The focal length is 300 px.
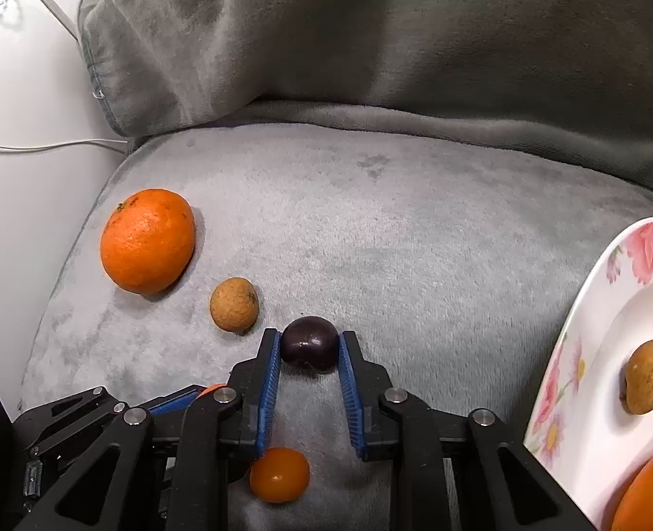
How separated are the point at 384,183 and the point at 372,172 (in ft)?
0.038

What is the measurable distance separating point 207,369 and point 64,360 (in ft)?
0.639

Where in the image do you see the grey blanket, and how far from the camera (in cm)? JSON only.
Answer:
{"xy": [424, 259], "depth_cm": 13.1}

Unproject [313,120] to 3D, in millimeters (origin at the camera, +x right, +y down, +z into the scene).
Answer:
(-9, -109, 203)

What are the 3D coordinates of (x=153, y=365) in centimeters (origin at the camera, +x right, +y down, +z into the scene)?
(-10.9, 6.4, 15.6)

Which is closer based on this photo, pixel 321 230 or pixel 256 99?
pixel 321 230

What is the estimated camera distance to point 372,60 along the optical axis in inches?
5.94

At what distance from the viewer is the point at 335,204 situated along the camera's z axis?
6.36 inches

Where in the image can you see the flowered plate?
(601, 326)

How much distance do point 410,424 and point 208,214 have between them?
0.600ft

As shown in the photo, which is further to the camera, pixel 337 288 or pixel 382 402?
pixel 337 288

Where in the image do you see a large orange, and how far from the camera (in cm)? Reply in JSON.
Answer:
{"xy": [148, 240], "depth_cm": 15.0}

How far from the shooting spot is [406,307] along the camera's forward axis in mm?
125

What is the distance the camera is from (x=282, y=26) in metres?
0.129

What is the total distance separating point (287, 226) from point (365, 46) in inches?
4.83

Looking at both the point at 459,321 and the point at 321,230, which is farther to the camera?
the point at 321,230

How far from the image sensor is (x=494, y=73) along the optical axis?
0.369ft

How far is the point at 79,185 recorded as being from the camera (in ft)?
0.885

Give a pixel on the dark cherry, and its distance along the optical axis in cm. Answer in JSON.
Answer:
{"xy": [309, 345], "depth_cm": 11.6}

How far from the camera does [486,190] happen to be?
0.134 m

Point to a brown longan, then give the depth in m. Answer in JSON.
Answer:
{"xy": [234, 305], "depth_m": 0.133}

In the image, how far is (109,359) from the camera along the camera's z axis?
0.170 metres

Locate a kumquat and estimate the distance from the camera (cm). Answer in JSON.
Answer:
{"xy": [279, 475], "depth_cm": 9.1}
